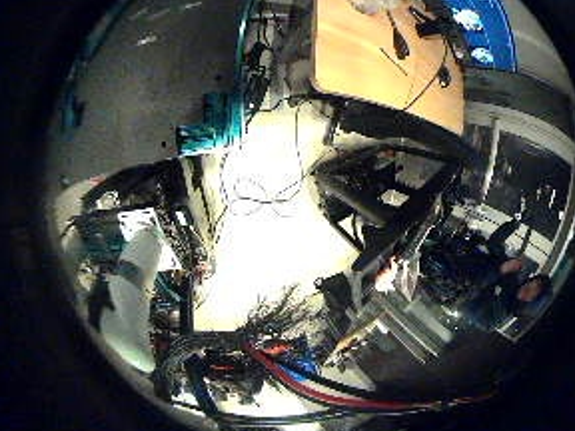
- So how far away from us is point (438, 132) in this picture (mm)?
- 238 mm.
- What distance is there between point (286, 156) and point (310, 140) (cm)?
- ~22.6 cm
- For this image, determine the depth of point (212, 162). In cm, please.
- The camera is 92.8 cm from point (212, 162).
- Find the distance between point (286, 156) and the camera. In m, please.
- That's 1.051 m.
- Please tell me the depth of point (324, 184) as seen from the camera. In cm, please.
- Roughly 88.5 cm from the viewpoint.
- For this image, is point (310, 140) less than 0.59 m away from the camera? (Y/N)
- N
